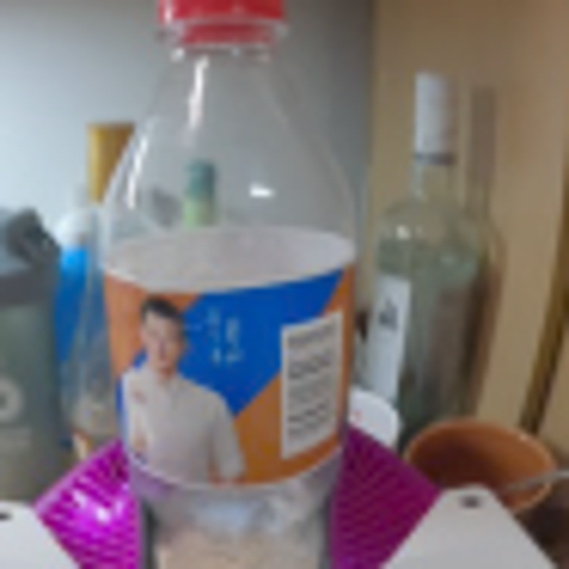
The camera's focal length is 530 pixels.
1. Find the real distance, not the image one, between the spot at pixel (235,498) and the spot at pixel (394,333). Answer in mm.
294
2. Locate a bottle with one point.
(229,327)
